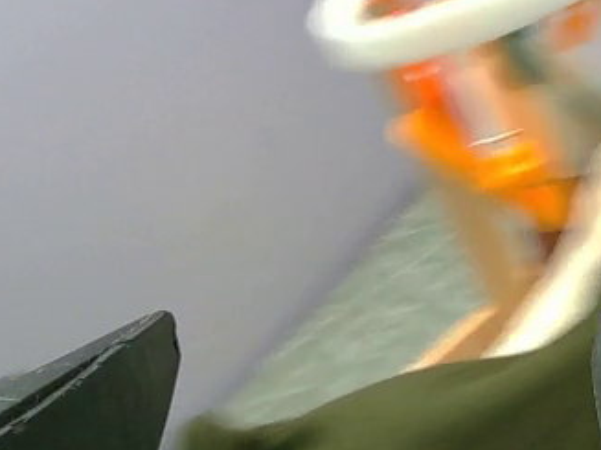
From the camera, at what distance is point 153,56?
0.820 metres

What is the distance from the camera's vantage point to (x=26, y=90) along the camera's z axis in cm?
76.2

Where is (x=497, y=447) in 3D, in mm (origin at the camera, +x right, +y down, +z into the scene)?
(67, 76, 239)

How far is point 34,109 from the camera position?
767 mm

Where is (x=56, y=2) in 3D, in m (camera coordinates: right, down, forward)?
(-0.240, -0.221, 0.763)

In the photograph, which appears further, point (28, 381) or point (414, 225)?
point (414, 225)

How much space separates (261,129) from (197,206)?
0.403 feet

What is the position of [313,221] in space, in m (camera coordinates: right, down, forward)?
(0.019, -0.005, 0.955)

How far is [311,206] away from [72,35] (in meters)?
0.344

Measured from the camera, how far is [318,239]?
3.162ft

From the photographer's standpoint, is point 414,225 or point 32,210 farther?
point 414,225

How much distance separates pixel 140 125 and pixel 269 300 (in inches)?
10.61

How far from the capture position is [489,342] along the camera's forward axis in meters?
0.704

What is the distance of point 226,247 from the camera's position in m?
0.896

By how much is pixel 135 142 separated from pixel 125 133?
0.046ft

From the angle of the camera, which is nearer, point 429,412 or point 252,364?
point 429,412

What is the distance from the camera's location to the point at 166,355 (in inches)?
5.81

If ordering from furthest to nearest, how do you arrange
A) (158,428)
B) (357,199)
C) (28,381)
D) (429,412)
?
1. (357,199)
2. (429,412)
3. (158,428)
4. (28,381)

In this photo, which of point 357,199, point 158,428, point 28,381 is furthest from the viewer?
point 357,199

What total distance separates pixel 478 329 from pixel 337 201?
0.329 metres

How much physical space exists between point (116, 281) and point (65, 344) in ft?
0.276

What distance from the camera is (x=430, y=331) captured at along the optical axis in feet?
2.633

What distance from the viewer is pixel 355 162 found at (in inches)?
38.42
